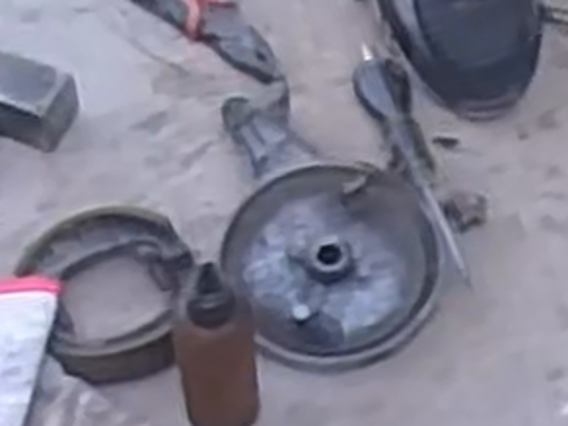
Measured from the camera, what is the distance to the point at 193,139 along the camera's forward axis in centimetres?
86.0

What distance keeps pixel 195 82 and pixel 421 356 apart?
0.745ft

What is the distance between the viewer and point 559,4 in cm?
91.3

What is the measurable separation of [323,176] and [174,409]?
0.529 ft

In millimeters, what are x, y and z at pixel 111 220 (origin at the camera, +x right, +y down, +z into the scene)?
(-96, 4, 795)

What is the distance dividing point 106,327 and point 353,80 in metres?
0.22

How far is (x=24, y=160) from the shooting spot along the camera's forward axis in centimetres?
84.1

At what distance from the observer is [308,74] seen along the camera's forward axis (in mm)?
883

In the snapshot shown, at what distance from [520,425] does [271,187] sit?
0.20m

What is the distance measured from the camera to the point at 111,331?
78.3 cm

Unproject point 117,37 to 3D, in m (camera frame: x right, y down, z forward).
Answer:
(-0.103, -0.108, 0.890)

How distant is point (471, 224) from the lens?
80.9 cm

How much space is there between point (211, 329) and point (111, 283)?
13.9 centimetres

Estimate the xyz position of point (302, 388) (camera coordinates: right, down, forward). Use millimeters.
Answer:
(10, 95, 767)

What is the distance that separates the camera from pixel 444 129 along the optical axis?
33.59 inches

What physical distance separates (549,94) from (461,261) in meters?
0.14

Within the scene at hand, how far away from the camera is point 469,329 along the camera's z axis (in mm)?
784

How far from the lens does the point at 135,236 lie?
31.17 inches
